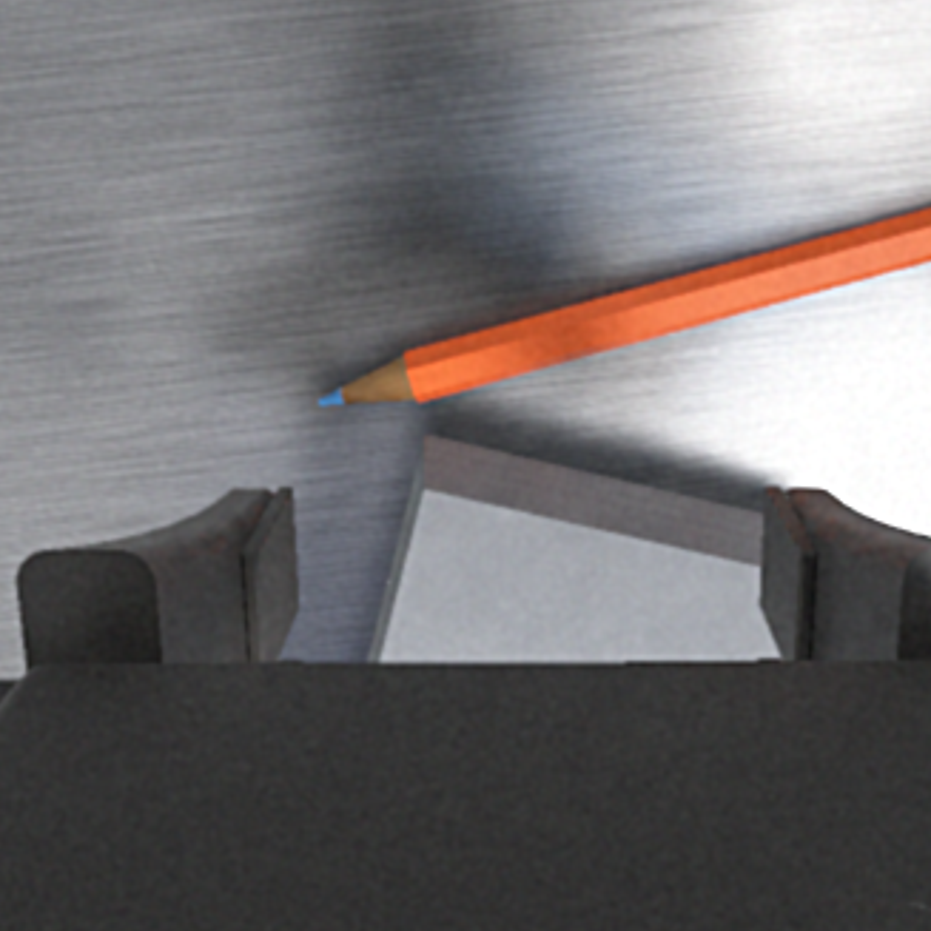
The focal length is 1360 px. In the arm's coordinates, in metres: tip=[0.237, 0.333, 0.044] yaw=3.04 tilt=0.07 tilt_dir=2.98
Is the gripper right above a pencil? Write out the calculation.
Pencil: pixel (784, 274)
Where the gripper would land: (509, 442)
Error right in the image ≈ 0.036 m
Error up in the image ≈ 0.025 m
Image right, in the arm's axes = (cos(yaw), sin(yaw)) = (cos(3.04), sin(3.04)) = (-0.995, 0.101)
Image up, in the arm's axes = (-sin(yaw), cos(yaw)) = (-0.101, -0.995)
Move = error right × image right + error up × image up = 0.036 × (-0.995, 0.101) + 0.025 × (-0.101, -0.995) = (-0.038, -0.021) m
Target = tip + move = (0.237, 0.333) + (-0.038, -0.021) = (0.199, 0.312) m
Distance to move = √((-0.038)² + (-0.021)²) = 0.043 m
Lined up (within 0.02 m)? 0.043 ≥ 0.02, so no
